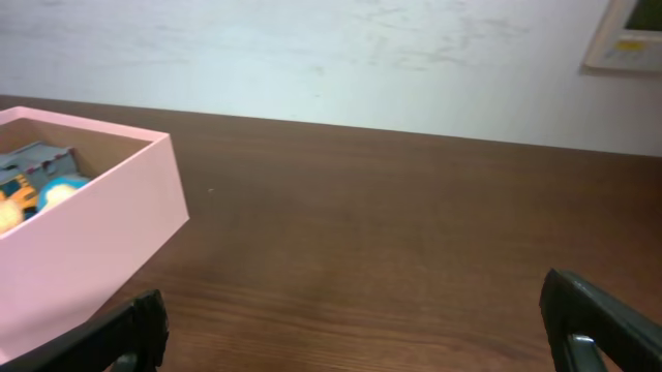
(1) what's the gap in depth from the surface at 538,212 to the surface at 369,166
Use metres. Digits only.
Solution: 0.074
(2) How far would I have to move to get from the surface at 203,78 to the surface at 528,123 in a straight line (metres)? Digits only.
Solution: 0.577
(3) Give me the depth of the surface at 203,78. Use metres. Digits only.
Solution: 0.598
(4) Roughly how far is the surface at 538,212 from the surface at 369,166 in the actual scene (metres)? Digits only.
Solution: 0.226
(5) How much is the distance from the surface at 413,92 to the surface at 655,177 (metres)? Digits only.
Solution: 0.396
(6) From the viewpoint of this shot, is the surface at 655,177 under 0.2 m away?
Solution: no
